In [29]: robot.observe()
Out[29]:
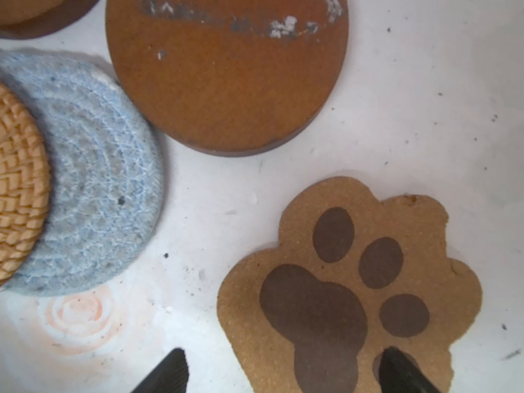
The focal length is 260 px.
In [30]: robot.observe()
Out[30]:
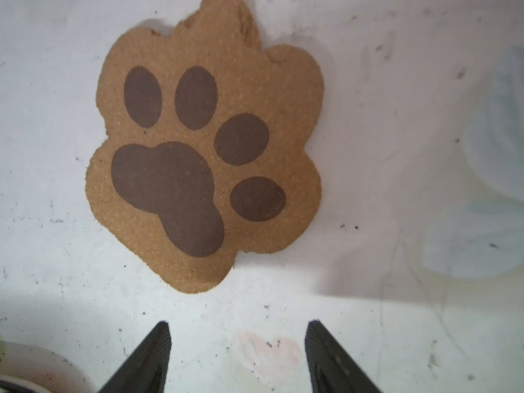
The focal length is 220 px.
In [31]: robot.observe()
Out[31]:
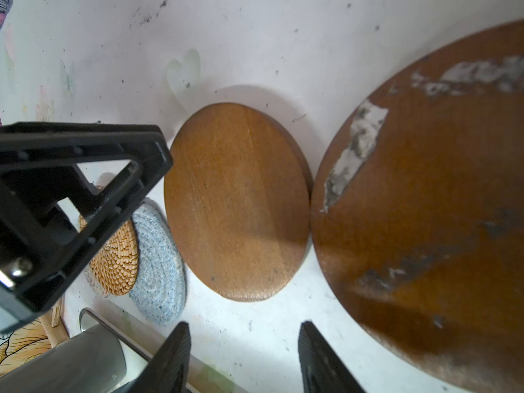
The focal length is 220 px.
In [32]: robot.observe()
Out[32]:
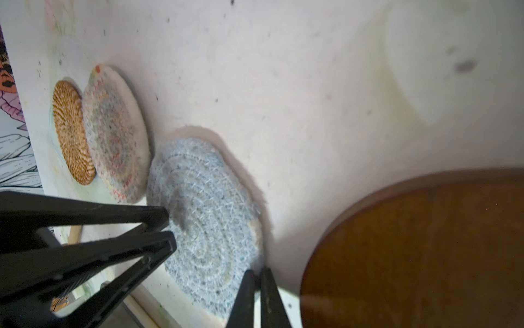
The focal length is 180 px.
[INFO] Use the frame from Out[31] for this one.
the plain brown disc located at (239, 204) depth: 12cm
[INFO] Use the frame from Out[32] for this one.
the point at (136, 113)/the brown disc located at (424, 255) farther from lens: The point at (136, 113)
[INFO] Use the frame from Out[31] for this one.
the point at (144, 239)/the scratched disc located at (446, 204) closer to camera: The scratched disc located at (446, 204)
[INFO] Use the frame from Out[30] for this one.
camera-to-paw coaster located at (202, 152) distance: 10cm
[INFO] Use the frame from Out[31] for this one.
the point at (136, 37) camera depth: 17cm
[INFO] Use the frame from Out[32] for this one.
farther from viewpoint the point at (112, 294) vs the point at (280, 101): The point at (112, 294)
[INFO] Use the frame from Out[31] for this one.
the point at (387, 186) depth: 9cm
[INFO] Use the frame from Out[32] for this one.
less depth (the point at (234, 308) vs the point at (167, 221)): The point at (234, 308)
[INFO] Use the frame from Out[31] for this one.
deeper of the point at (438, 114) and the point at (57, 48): The point at (57, 48)
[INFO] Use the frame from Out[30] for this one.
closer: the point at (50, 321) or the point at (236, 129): The point at (236, 129)
